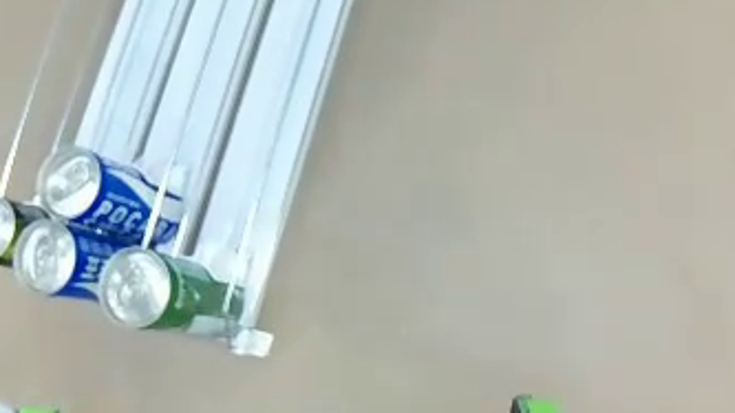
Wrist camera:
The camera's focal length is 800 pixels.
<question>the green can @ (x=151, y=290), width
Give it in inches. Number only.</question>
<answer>1.9</answer>
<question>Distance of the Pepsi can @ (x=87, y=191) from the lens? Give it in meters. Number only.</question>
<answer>0.525</answer>
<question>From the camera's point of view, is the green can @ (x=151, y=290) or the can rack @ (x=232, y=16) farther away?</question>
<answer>can rack</answer>
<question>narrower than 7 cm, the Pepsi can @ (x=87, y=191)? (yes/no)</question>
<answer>Yes.</answer>
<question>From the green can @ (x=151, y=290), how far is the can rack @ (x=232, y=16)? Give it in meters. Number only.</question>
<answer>0.276</answer>
